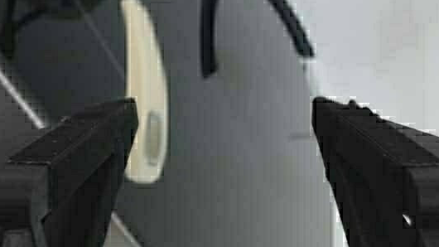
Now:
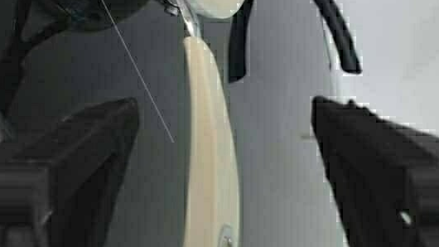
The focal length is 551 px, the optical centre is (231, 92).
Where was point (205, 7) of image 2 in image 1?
out of view
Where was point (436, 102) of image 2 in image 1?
[406, 91]
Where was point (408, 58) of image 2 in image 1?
[375, 53]
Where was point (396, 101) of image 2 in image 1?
[370, 94]
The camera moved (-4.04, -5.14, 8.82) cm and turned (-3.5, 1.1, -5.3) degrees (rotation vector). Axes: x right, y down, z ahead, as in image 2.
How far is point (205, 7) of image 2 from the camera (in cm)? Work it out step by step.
Same point in image 1: out of view, so can't triangulate
Estimated depth ~ 24.3 cm
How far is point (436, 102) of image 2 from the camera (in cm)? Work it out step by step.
Same point in image 1: (406, 91)
Lens distortion: small
With the camera's turn undone = (406, 91) rotated by (3.5, -1.1, 5.3) degrees = (396, 73)
Shift in x = 396 - 436 = -40 px
Pixels from centre = 396 - 231 = 165 px
Depth = (focal length * move right - pixels from centre * move ahead) / shift = (551 * (-4.04) - 165 * 8.82) / (-40) = (-2226.04 - 1455.3) / (-40) = -3681.34 / (-40) = 92.0 cm
